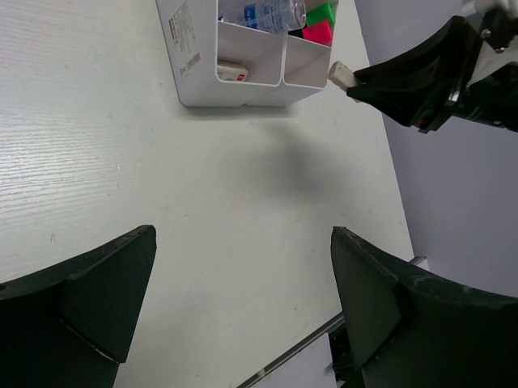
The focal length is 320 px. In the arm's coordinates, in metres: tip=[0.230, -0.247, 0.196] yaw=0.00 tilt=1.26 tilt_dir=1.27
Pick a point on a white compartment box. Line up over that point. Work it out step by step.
White compartment box: pixel (188, 27)
Going straight down, the gripper lands at: (106, 254)
Offset right in the picture ≈ 0.033 m
Offset up in the picture ≈ 0.224 m
Picture right, in the arm's axes = (cos(yaw), sin(yaw)) = (cos(0.00), sin(0.00)) = (1.000, 0.000)
Picture up, in the arm's axes = (-sin(yaw), cos(yaw)) = (0.000, 1.000)
Move = offset right · picture right + offset up · picture up = 0.033 · (1.000, 0.000) + 0.224 · (0.000, 1.000) = (0.033, 0.224) m
New position = tip + move = (0.230, -0.247) + (0.033, 0.224) = (0.263, -0.023) m
Distance to move = √(0.033² + 0.224²) = 0.226 m
Lined up before the move (within 0.02 m)? 0.226 ≥ 0.02, so no
